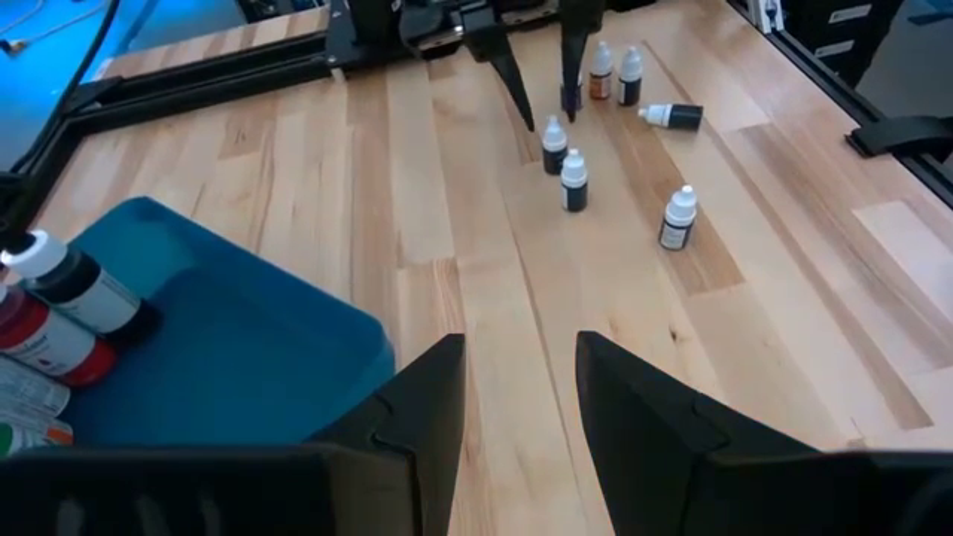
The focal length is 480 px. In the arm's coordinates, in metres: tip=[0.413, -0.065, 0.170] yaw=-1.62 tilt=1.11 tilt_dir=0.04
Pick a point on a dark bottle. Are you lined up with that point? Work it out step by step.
Dark bottle: at (61, 273)
Going straight down, the gripper lands: below the picture
Error right in the picture ≈ -0.279 m
Error up in the picture ≈ 0.134 m
Picture right, in the arm's axes = (cos(yaw), sin(yaw)) = (cos(-1.62), sin(-1.62)) = (-0.049, -0.999)
Picture up, in the arm's axes = (-sin(yaw), cos(yaw)) = (0.999, -0.049)
Move = error right × picture right + error up × picture up = -0.279 × (-0.049, -0.999) + 0.134 × (0.999, -0.049) = (0.148, 0.272) m
Goal = tip + move = (0.413, -0.065) + (0.148, 0.272) = (0.561, 0.207) m
Distance to move = √(0.148² + 0.272²) = 0.310 m
Lined up (within 0.02 m)? 0.310 ≥ 0.02, so no
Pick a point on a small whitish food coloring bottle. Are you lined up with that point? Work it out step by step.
Small whitish food coloring bottle: at (679, 210)
Going straight down, the gripper lands: below the picture
Error right in the picture ≈ 0.094 m
Error up in the picture ≈ 0.169 m
Picture right, in the arm's axes = (cos(yaw), sin(yaw)) = (cos(-1.62), sin(-1.62)) = (-0.049, -0.999)
Picture up, in the arm's axes = (-sin(yaw), cos(yaw)) = (0.999, -0.049)
Move = error right × picture right + error up × picture up = 0.094 × (-0.049, -0.999) + 0.169 × (0.999, -0.049) = (0.164, -0.102) m
Goal = tip + move = (0.413, -0.065) + (0.164, -0.102) = (0.577, -0.167) m
Distance to move = √(0.164² + (-0.102)²) = 0.193 m
Lined up (within 0.02 m)? 0.193 ≥ 0.02, so no
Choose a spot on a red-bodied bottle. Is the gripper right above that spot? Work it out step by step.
Red-bodied bottle: at (45, 341)
Going straight down, the gripper lands: below the picture
Error right in the picture ≈ -0.298 m
Error up in the picture ≈ 0.107 m
Picture right, in the arm's axes = (cos(yaw), sin(yaw)) = (cos(-1.62), sin(-1.62)) = (-0.049, -0.999)
Picture up, in the arm's axes = (-sin(yaw), cos(yaw)) = (0.999, -0.049)
Move = error right × picture right + error up × picture up = -0.298 × (-0.049, -0.999) + 0.107 × (0.999, -0.049) = (0.121, 0.292) m
Goal = tip + move = (0.413, -0.065) + (0.121, 0.292) = (0.534, 0.227) m
Distance to move = √(0.121² + 0.292²) = 0.316 m
Lined up (within 0.02 m)? 0.316 ≥ 0.02, so no
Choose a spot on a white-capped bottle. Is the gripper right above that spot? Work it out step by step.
White-capped bottle: at (574, 177)
Going straight down, the gripper lands: below the picture
Error right in the picture ≈ 0.036 m
Error up in the picture ≈ 0.214 m
Picture right, in the arm's axes = (cos(yaw), sin(yaw)) = (cos(-1.62), sin(-1.62)) = (-0.049, -0.999)
Picture up, in the arm's axes = (-sin(yaw), cos(yaw)) = (0.999, -0.049)
Move = error right × picture right + error up × picture up = 0.036 × (-0.049, -0.999) + 0.214 × (0.999, -0.049) = (0.212, -0.046) m
Goal = tip + move = (0.413, -0.065) + (0.212, -0.046) = (0.625, -0.111) m
Distance to move = √(0.212² + (-0.046)²) = 0.217 m
Lined up (within 0.02 m)? 0.217 ≥ 0.02, so no
